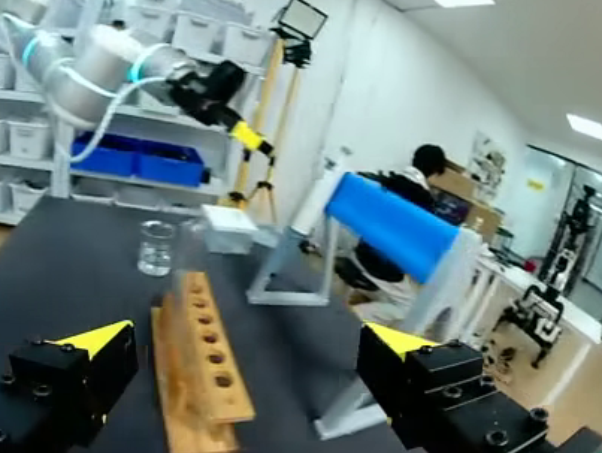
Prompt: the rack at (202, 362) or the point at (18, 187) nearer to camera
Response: the rack at (202, 362)

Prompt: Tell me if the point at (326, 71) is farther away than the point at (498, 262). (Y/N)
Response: Y

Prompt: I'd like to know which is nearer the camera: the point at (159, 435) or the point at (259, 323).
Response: the point at (159, 435)

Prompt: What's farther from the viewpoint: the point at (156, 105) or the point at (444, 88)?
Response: the point at (444, 88)

